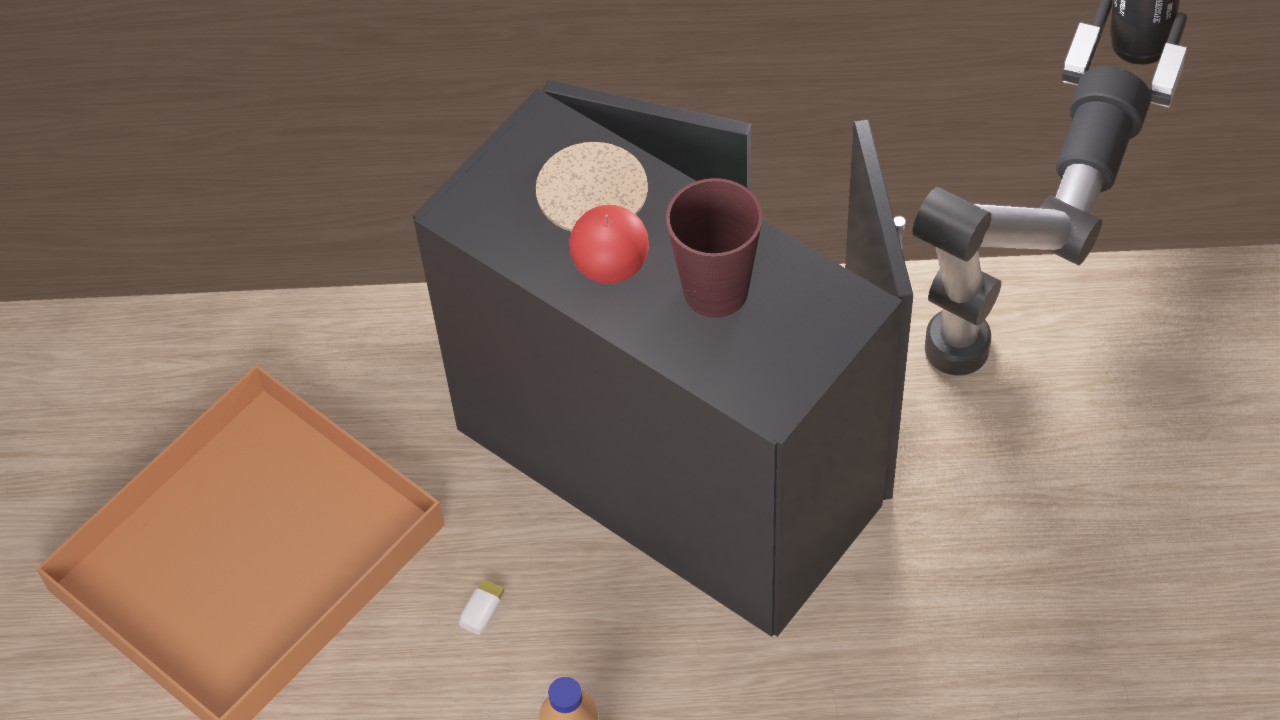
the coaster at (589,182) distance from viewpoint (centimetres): 213
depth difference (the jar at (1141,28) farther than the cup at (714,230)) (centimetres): 41
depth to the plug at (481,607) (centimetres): 230
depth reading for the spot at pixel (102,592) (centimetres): 234
